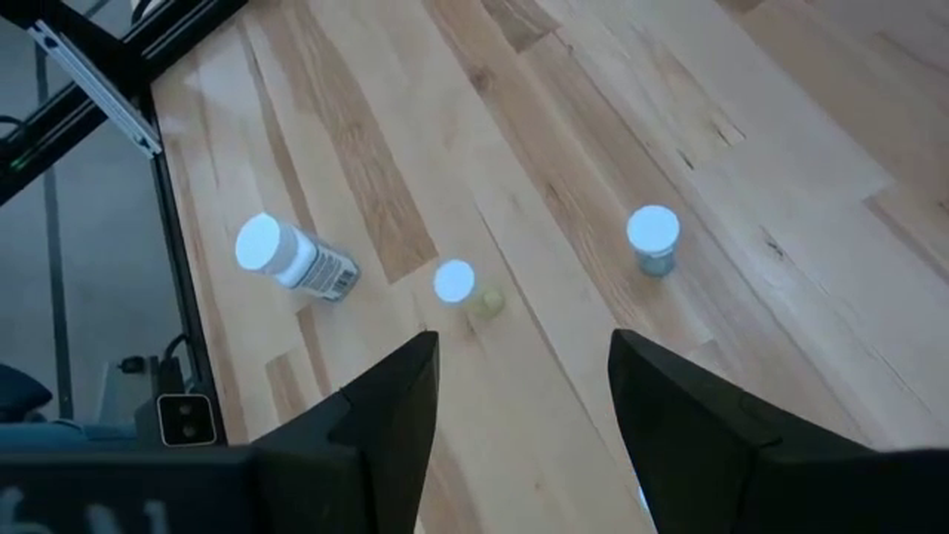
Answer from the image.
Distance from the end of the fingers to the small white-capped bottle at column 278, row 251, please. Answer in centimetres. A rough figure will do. 26
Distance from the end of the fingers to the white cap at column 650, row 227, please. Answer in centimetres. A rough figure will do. 17
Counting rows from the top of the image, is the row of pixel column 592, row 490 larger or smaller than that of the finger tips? larger
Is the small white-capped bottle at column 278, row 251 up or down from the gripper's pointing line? down
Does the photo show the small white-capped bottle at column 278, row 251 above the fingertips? yes
